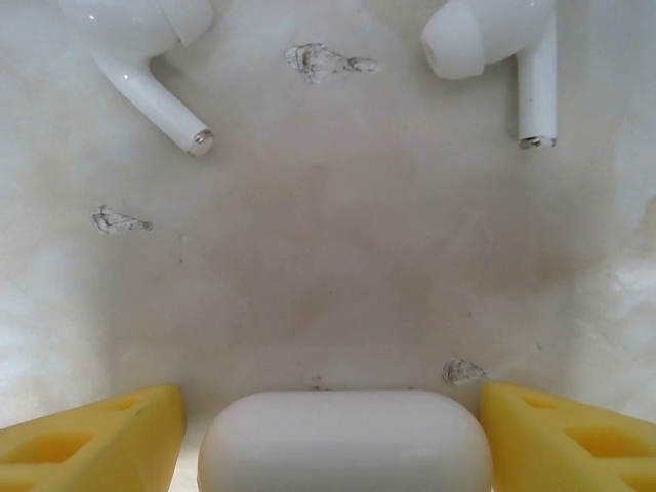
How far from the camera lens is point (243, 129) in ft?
0.26

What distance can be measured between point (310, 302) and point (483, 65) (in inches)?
2.20

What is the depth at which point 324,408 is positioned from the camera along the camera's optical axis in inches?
3.06

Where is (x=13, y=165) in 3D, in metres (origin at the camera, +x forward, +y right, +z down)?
(0.079, -0.063, -0.017)

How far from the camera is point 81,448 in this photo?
0.210ft

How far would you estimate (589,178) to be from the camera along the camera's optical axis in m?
0.08

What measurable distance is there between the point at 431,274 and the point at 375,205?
0.02m

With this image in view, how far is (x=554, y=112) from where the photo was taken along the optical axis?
0.07 meters

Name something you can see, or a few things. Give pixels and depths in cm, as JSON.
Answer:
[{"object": "white earbuds", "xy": [128, 26], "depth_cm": 6.7}, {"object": "shut white case", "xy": [343, 451], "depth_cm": 7.1}]

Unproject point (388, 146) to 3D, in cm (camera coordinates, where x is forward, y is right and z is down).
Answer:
(7.9, 1.2, -2.0)

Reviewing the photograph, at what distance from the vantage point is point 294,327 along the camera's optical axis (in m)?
0.09

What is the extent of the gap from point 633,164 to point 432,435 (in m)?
0.07

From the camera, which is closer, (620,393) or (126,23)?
(126,23)

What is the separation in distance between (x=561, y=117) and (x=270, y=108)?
0.185 feet

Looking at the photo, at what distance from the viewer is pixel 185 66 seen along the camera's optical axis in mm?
75

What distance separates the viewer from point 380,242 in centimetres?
8.3
